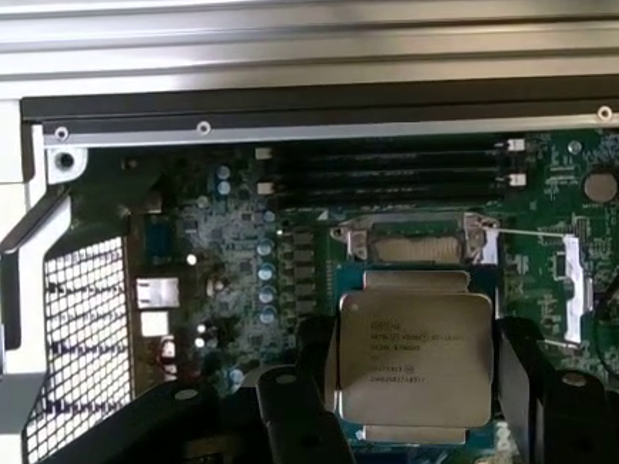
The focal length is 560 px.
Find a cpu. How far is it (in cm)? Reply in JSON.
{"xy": [410, 363], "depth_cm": 13.9}
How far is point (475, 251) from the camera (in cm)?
33.8
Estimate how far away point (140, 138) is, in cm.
19.4
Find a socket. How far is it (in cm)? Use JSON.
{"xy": [410, 241], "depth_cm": 34.1}
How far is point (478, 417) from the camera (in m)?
0.14
